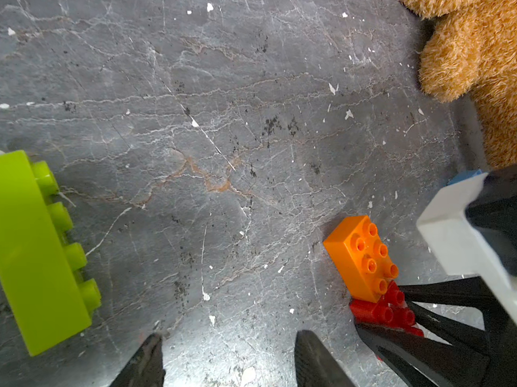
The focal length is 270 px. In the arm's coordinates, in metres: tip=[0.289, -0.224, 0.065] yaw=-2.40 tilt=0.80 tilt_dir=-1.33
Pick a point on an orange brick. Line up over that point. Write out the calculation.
Orange brick: at (356, 250)
Spot straight below the gripper: (186, 323)
Offset right in the picture ≈ 0.108 m
Offset up in the picture ≈ 0.037 m
Picture right, in the arm's axes = (cos(yaw), sin(yaw)) = (cos(-2.40), sin(-2.40)) = (-0.737, -0.675)
Picture up, in the arm's axes = (-sin(yaw), cos(yaw)) = (0.675, -0.737)
Move = offset right · picture right + offset up · picture up = 0.108 · (-0.737, -0.675) + 0.037 · (0.675, -0.737) = (-0.055, -0.100) m
New position = tip + move = (0.289, -0.224) + (-0.055, -0.100) = (0.234, -0.324) m
Length of the move = √((-0.055)² + (-0.100)²) = 0.114 m
Lined up to begin with (within 0.02 m)? 0.114 ≥ 0.02, so no
